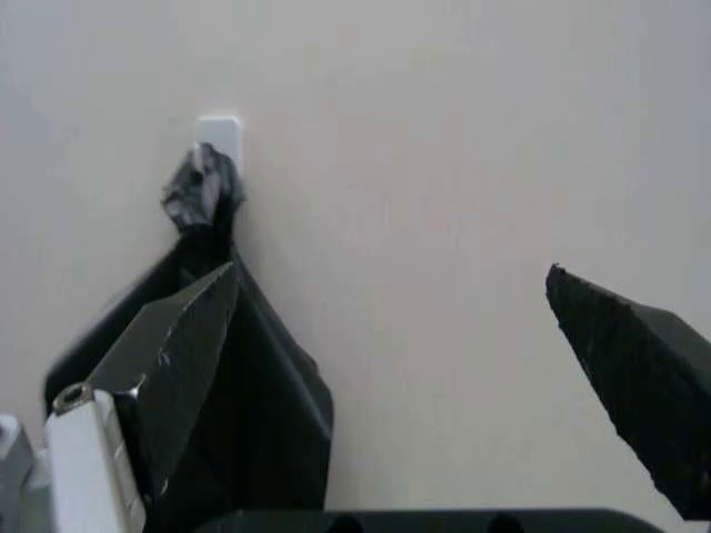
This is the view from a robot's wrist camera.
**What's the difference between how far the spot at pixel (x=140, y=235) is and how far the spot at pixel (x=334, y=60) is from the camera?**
Taking the spot at pixel (x=334, y=60) as the reference, the spot at pixel (x=140, y=235) is farther away by 2.0 in.

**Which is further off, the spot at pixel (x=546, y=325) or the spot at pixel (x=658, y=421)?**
Between the spot at pixel (x=546, y=325) and the spot at pixel (x=658, y=421), the greater distance from the camera belongs to the spot at pixel (x=546, y=325).

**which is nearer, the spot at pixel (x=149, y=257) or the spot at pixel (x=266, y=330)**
For the spot at pixel (x=149, y=257) versus the spot at pixel (x=266, y=330), closer to the camera is the spot at pixel (x=266, y=330).

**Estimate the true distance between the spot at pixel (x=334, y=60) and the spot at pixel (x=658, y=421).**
Between the spot at pixel (x=334, y=60) and the spot at pixel (x=658, y=421), the distance is 12.2 in.

